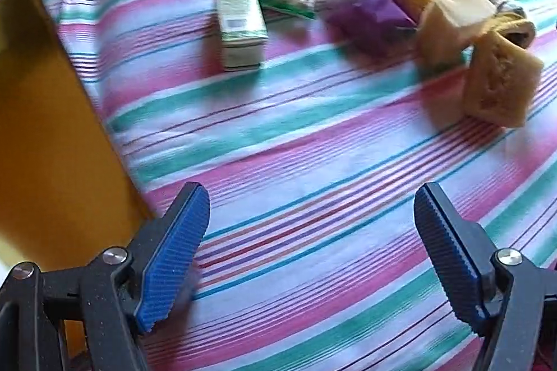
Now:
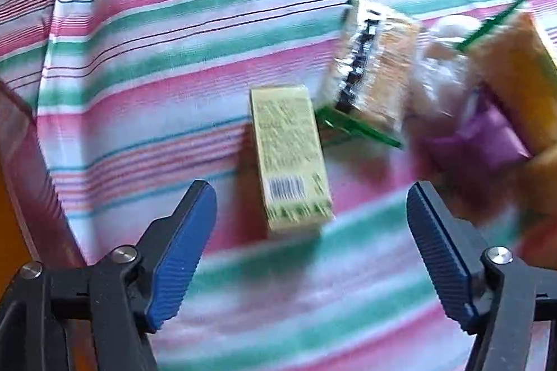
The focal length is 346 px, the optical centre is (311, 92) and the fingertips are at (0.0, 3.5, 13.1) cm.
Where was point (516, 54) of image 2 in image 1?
out of view
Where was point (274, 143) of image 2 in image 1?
[228, 3]
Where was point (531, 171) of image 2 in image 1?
[419, 33]
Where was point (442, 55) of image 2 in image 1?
out of view
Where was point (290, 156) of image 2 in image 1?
[239, 9]
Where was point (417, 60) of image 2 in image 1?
out of view
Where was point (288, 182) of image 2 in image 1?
[236, 20]
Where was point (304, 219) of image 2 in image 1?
[248, 37]
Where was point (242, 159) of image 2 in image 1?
[209, 30]
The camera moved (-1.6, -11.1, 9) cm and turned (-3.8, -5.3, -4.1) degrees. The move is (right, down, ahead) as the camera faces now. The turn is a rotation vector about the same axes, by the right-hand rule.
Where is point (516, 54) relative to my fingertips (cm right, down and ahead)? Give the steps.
Match in image 1: out of view, so can't triangulate
Depth by eye ≈ 18.0 cm
Right of the camera ≈ 12.3 cm
Down from the camera ≈ -2.3 cm
From the fingertips = (right, down, depth) - fingertips = (12.3, -2.3, 18.0) - (0.0, 3.5, 13.1) = (12.3, -5.8, 4.9) cm
Between the fingers? no
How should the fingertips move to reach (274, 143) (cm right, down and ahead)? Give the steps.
Match in image 1: (228, 3)
Lens distortion: small
With the camera's turn undone = (228, 3) rotated by (3.8, 5.3, 4.1) degrees = (267, -25)
Shift in y = -25 - 143 = -168 px
Pixels from centre = -25 - 92 = -117 px
Depth = (focal length · move down - pixels from centre · move ahead) / shift = (346 · (-11.1) - (-117) · 9) / (-168) = (-3840.6 - (-1053)) / (-168) = -2787.6 / (-168) = 16.6 cm
Right of the camera = (x - centre x) · depth / focal length = (274 - 311) · 16.6 / 346 = -1.8 cm
Down from the camera = (y - centre y) · depth / focal length = (143 - 92) · 16.6 / 346 = 2.4 cm
From the fingertips = (right, down, depth) - fingertips = (-1.8, 2.4, 16.6) - (0.0, 3.5, 13.1) = (-1.8, -1.1, 3.5) cm
Between the fingers? no
